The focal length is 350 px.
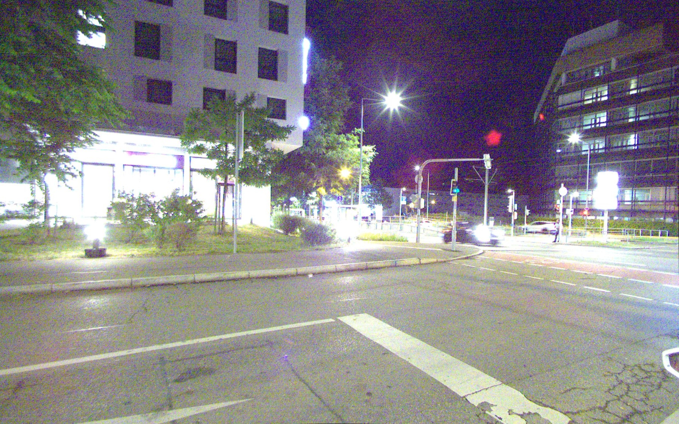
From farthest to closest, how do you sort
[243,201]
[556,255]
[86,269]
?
1. [243,201]
2. [556,255]
3. [86,269]

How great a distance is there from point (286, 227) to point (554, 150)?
57.0 m

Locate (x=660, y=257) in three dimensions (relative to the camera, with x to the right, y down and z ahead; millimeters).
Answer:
(12584, 1616, 13777)

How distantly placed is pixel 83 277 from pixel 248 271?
9.32ft

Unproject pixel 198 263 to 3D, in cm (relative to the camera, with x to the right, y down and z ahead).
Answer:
(-316, 103, 768)

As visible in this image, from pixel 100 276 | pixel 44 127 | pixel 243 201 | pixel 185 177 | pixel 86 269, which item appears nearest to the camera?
pixel 100 276

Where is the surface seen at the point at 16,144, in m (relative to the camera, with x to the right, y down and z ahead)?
(-7.80, -1.61, 8.33)

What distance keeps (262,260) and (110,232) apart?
281 inches

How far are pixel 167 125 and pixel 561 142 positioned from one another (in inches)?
2465

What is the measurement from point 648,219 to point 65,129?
191 feet

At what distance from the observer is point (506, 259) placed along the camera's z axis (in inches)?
457

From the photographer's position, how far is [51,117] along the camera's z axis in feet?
31.2

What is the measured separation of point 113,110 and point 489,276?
934 centimetres

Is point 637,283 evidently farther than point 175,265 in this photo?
Yes

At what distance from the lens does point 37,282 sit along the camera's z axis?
5.59m

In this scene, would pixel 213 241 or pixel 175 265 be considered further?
pixel 213 241

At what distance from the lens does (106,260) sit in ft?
24.5

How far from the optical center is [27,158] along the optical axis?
873 centimetres

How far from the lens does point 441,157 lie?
2303cm

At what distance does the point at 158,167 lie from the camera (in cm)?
1929

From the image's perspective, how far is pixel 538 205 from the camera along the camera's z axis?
69.9 meters

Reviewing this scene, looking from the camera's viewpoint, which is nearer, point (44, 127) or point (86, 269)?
point (86, 269)

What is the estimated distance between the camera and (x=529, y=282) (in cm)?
759
